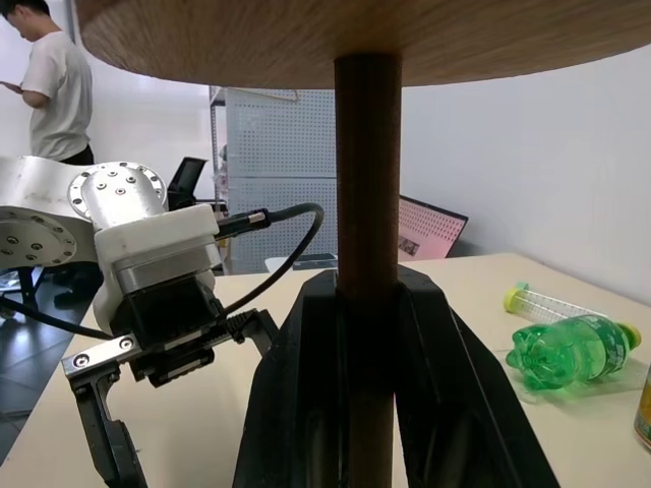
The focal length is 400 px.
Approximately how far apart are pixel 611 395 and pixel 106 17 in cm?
48.1

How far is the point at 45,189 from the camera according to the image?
23.8 cm

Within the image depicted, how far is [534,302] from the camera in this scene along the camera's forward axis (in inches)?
21.74

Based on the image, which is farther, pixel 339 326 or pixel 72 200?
pixel 72 200

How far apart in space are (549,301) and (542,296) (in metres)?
0.011

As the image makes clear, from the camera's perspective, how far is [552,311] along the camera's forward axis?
0.535 metres

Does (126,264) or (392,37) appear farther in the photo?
(126,264)

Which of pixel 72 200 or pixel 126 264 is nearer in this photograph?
pixel 126 264

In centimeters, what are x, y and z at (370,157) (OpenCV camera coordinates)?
(0.9, -1.6, 7.4)

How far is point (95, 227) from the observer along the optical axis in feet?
0.777

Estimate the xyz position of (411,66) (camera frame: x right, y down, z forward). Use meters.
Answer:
(0.019, -0.036, 0.082)

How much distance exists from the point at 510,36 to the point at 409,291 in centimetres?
4.8

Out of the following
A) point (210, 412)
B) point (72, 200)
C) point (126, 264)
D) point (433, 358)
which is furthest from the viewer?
point (210, 412)

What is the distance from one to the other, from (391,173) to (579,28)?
0.125 feet

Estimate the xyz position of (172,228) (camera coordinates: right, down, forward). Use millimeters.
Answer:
(-66, -7, 178)

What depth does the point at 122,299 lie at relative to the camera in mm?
181

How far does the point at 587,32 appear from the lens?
0.067 meters

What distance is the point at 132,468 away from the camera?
15.9cm

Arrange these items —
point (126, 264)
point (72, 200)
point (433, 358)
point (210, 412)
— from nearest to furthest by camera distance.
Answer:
point (433, 358) → point (126, 264) → point (72, 200) → point (210, 412)

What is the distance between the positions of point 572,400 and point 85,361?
1.317ft

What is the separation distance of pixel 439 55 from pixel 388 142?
0.019m

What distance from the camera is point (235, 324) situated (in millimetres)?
223

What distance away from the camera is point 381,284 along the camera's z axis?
0.253 feet
